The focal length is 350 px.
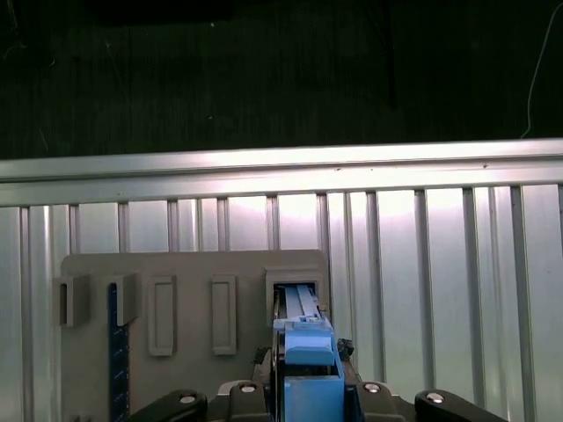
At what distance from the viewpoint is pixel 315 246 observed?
0.909 ft

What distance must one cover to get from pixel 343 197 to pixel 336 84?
3.020 ft

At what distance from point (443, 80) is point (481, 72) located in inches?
5.10

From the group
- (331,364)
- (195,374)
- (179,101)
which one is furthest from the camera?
(179,101)

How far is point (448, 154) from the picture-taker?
28.0 centimetres

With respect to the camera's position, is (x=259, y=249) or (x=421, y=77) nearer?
(x=259, y=249)

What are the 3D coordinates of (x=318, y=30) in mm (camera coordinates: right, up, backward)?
(116, 592, -1107)

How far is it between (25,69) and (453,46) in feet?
4.494

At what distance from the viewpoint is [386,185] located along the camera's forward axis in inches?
11.05

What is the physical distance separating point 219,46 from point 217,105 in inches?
7.64

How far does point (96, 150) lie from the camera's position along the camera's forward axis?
1.085 metres

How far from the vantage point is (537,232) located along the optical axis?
11.04 inches

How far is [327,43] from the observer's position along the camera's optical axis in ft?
3.627

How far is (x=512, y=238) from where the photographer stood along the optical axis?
281 mm

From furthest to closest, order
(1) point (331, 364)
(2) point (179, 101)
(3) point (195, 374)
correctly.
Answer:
(2) point (179, 101) → (3) point (195, 374) → (1) point (331, 364)

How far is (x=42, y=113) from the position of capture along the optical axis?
108.7cm

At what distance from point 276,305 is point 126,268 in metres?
0.128

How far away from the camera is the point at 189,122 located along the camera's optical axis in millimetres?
1088

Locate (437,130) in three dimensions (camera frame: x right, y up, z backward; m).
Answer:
(0.497, 0.270, -1.102)

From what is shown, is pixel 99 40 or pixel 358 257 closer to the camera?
pixel 358 257

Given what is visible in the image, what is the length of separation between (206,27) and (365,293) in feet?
3.603

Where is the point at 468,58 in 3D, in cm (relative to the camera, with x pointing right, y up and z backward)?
(60.6, 50.9, -111.7)

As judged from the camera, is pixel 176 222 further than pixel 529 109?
No
